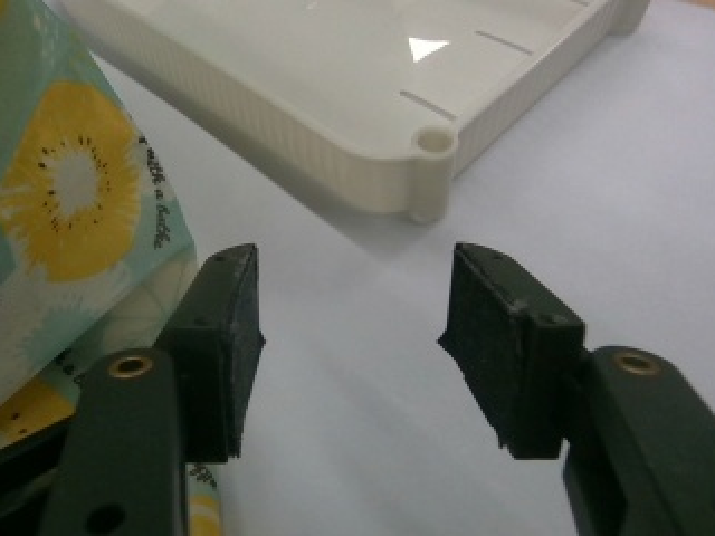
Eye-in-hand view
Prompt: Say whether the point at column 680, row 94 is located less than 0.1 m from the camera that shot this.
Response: No.

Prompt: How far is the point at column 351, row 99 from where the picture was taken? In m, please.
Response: 0.247 m.

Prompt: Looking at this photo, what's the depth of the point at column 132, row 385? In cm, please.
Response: 6.4 cm.

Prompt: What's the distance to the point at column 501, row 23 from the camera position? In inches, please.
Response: 10.7 in.

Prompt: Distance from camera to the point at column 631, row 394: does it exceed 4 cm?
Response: Yes.

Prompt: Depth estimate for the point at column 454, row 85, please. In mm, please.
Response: 246 mm.

